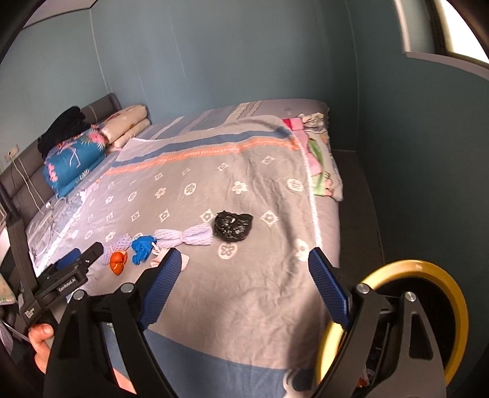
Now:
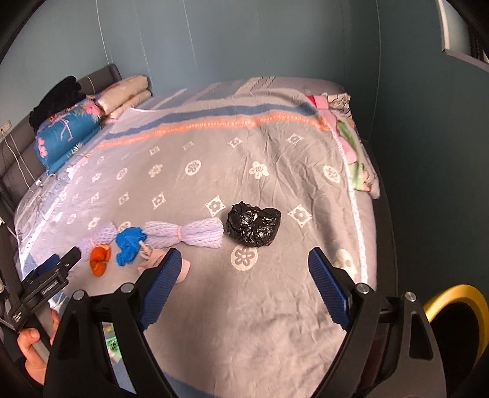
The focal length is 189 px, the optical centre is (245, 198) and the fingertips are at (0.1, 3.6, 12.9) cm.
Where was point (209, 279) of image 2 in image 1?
[202, 266]
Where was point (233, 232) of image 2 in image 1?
[218, 232]
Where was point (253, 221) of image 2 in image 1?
[231, 223]
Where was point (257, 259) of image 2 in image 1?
[236, 250]
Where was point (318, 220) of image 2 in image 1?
[282, 220]
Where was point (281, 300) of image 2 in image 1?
[253, 278]
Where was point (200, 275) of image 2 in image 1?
[196, 264]
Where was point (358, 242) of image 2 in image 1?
[314, 234]
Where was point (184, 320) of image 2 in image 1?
[184, 297]
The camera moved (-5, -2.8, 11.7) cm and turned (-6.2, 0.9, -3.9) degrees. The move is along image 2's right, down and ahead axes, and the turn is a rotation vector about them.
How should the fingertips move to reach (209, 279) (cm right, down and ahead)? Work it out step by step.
Same point in image 1: (202, 266)
Lens distortion: small
Without the rotation = (202, 266) rotated by (6.2, -0.9, 3.9) degrees = (197, 241)
Parallax in y = 241 − 279 = -38 px
Pixels from centre = 241 − 198 = 43 px
Depth = (focal length × move down − pixels from centre × move ahead) / parallax = (189 × (-2.8) − 43 × 11.7) / (-38) = (-529.2 − 503.1) / (-38) = -1032.3 / (-38) = 27.2 cm
Right of the camera ≈ -5.7 cm
Down from the camera ≈ 12.5 cm
From the fingertips = (right, down, depth) − fingertips = (-5.7, 12.5, 27.2) − (0.1, 3.6, 12.9) = (-5.8, 8.9, 14.3) cm
Between the fingers? no
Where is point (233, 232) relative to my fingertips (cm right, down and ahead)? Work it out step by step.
Same point in image 1: (218, 232)
Lens distortion: small
Without the rotation = (218, 232) rotated by (6.2, -0.9, 3.9) degrees = (214, 209)
Parallax in y = 209 − 232 = -23 px
Pixels from centre = 209 − 198 = 11 px
Depth = (focal length × move down − pixels from centre × move ahead) / parallax = (189 × (-2.8) − 11 × 11.7) / (-23) = (-529.2 − 128.7) / (-23) = -657.9 / (-23) = 28.6 cm
Right of the camera = (x − centre x) × depth / focal length = (233 − 245) × 28.6 / 189 = -1.8 cm
Down from the camera = (y − centre y) × depth / focal length = (232 − 198) × 28.6 / 189 = 5.1 cm
From the fingertips = (right, down, depth) − fingertips = (-1.8, 5.1, 28.6) − (0.1, 3.6, 12.9) = (-1.9, 1.5, 15.7) cm
Between the fingers? no
